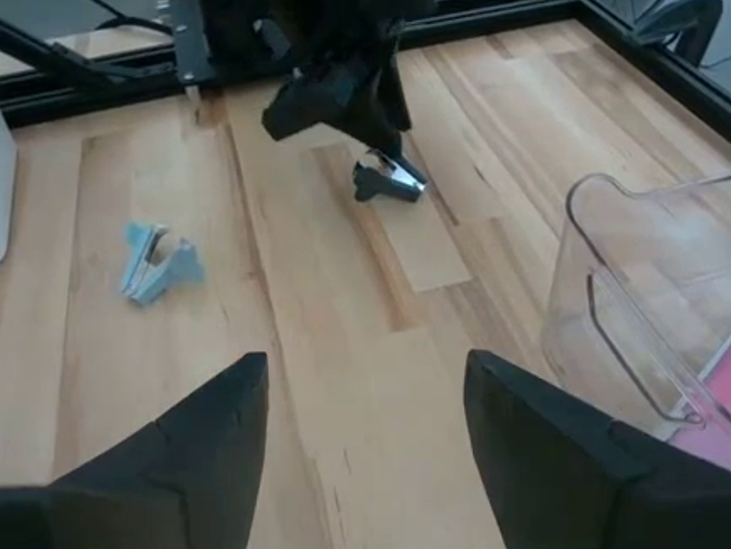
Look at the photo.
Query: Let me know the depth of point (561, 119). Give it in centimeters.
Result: It's 49.4 centimeters away.
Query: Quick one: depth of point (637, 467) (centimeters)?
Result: Maybe 6.5 centimeters.
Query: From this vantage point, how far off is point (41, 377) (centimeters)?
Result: It's roughly 32.7 centimeters from the lens.
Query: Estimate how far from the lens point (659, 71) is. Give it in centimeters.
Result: 52.2 centimeters.
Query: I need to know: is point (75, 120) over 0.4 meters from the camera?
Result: yes
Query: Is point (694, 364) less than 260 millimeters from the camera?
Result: no
